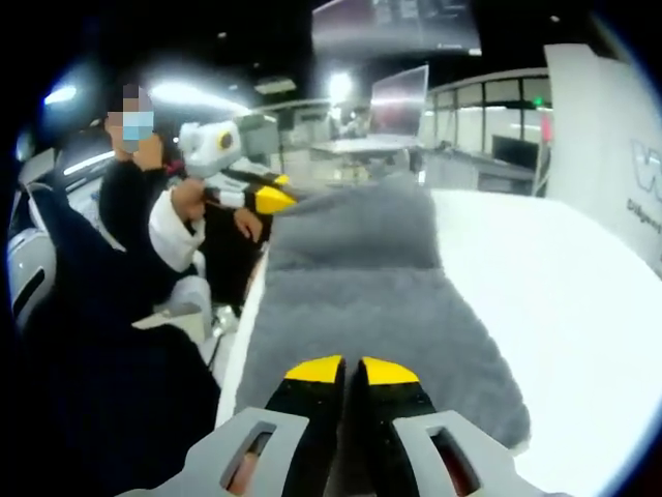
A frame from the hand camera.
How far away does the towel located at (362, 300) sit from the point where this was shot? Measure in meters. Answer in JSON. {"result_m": 0.179}
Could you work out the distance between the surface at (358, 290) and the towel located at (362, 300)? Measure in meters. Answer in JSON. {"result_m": 0.014}
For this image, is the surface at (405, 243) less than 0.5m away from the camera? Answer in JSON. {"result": true}
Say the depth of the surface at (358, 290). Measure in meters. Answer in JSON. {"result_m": 0.191}
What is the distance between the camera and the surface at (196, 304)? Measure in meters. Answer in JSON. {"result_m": 0.335}
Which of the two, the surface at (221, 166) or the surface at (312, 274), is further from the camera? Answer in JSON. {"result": "surface at (221, 166)"}
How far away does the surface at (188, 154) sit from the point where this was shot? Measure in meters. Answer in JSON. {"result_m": 0.214}
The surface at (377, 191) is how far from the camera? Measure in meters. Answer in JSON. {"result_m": 0.221}
